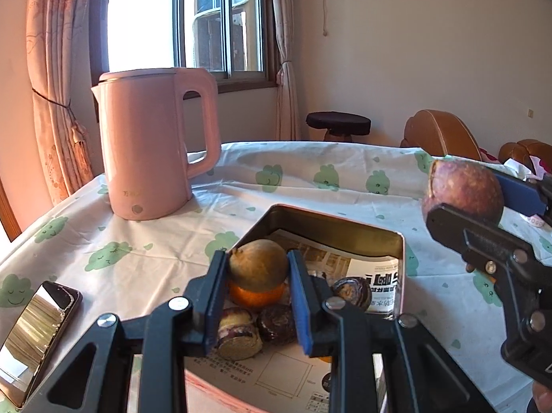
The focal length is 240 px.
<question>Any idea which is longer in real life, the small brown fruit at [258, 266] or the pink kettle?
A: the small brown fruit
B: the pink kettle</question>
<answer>B</answer>
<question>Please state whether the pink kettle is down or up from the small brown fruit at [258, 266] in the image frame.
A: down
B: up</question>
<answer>B</answer>
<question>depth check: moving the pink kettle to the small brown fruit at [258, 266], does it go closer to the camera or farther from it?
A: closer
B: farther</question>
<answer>A</answer>
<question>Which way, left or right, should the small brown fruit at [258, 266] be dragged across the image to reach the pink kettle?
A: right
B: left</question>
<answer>B</answer>
